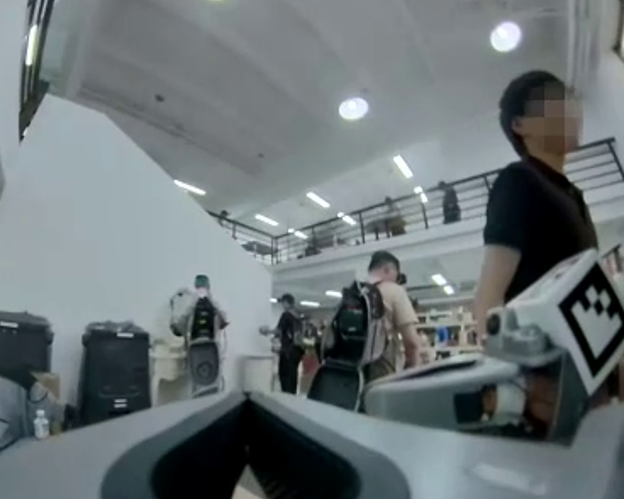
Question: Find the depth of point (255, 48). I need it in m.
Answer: 4.09

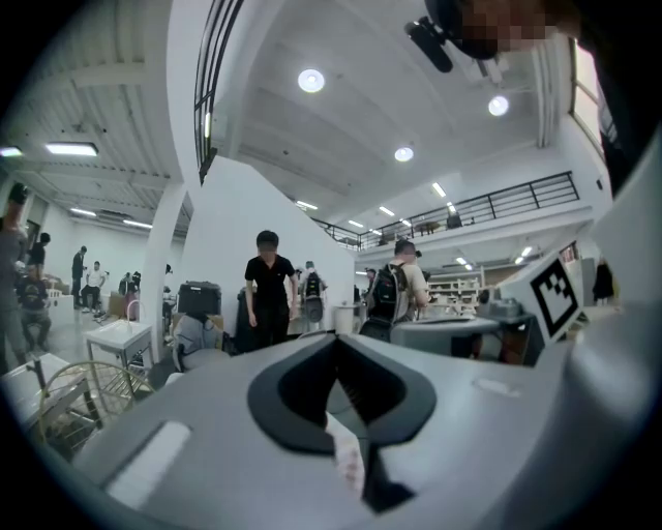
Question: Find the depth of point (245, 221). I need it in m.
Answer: 2.77

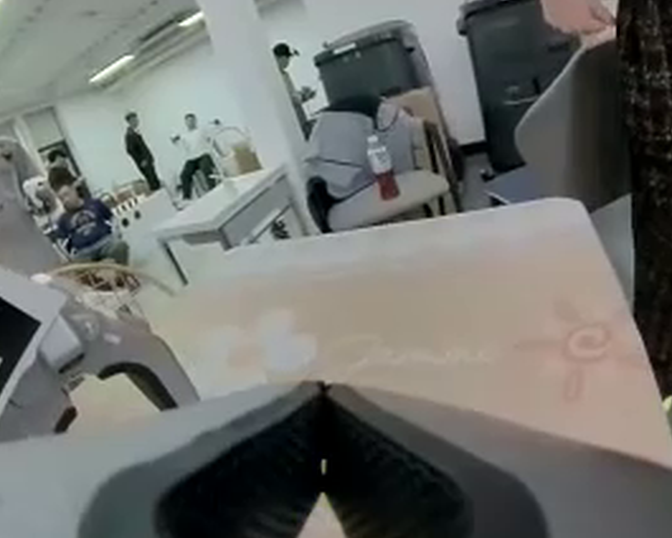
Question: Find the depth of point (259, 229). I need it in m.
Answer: 1.91

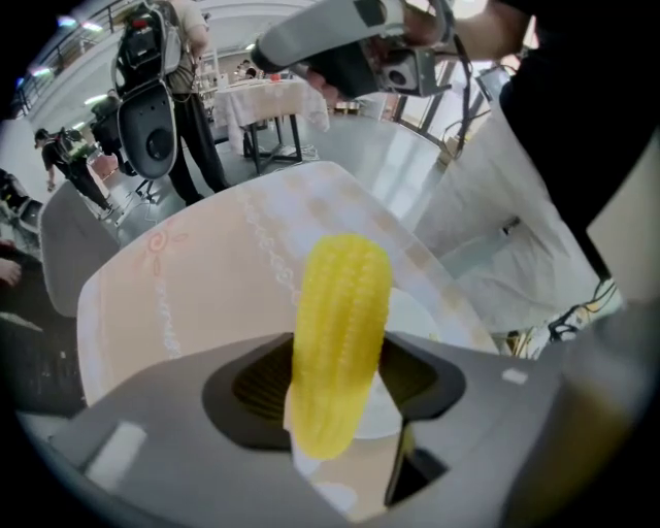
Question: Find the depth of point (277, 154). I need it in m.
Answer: 1.43

